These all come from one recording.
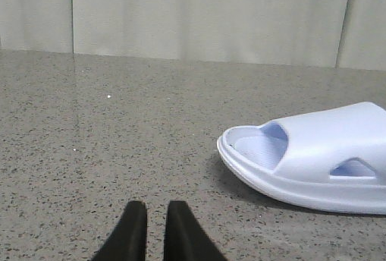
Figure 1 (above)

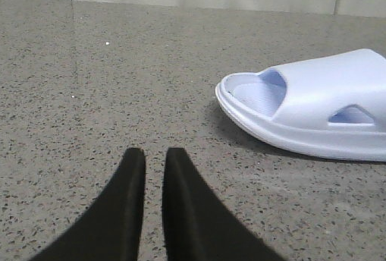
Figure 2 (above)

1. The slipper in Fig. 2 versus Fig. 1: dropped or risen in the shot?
risen
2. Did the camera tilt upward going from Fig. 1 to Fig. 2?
no
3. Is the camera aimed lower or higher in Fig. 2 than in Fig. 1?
lower
